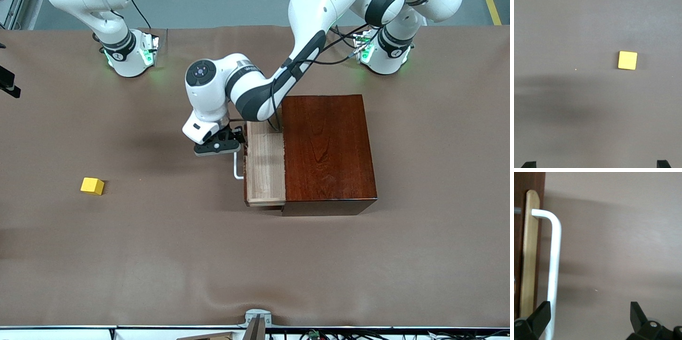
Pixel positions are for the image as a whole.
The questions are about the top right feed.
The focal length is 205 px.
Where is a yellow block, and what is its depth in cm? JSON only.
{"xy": [628, 60], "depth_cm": 58.4}
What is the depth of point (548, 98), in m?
0.660
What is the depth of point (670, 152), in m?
0.689
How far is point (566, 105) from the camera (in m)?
0.663
